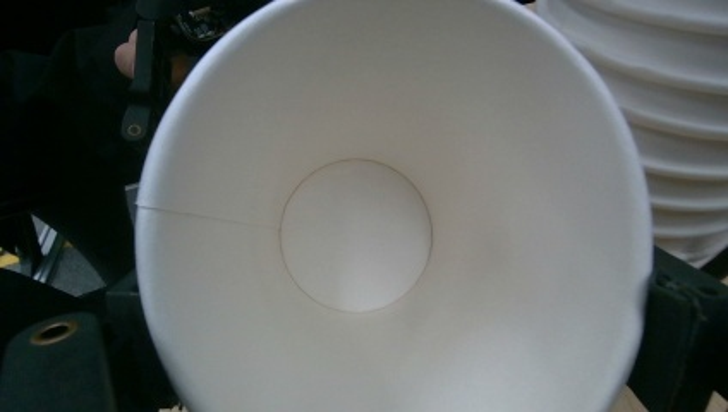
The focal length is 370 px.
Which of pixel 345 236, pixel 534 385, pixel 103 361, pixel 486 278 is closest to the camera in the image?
pixel 103 361

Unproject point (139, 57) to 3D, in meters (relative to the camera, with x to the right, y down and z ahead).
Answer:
(-0.094, -0.062, 0.156)

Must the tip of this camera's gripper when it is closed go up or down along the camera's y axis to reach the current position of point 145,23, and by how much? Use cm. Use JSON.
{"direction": "up", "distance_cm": 8.5}

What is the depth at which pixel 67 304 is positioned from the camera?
0.304 meters

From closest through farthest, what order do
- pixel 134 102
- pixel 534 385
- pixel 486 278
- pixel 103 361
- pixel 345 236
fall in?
pixel 103 361
pixel 534 385
pixel 486 278
pixel 345 236
pixel 134 102

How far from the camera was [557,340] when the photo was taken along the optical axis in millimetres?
72

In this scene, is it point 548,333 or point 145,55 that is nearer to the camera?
point 548,333

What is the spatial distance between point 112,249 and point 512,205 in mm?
508

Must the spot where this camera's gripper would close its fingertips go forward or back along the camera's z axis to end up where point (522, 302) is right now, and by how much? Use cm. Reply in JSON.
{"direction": "back", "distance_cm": 3.1}

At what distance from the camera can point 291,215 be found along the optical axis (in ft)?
0.373

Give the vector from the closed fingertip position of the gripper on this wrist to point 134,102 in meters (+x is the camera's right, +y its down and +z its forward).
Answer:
(-0.104, -0.050, 0.042)

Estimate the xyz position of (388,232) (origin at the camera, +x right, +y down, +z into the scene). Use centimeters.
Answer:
(0.8, 0.8, 11.6)

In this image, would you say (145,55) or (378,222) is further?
(145,55)

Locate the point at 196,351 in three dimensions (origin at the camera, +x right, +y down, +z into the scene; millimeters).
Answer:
(-27, 24, 61)

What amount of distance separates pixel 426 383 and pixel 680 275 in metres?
0.051

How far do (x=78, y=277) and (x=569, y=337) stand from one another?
1322 mm

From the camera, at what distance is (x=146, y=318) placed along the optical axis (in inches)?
2.25

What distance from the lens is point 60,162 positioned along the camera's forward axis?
1.165ft

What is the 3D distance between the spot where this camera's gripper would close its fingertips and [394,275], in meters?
0.016

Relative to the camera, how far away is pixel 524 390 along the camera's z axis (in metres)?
0.071

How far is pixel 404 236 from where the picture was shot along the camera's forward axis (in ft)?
0.382

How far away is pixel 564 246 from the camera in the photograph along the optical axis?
7.5cm

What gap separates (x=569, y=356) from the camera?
69mm

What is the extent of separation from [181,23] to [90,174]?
300 millimetres

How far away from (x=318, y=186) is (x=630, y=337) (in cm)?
8.4
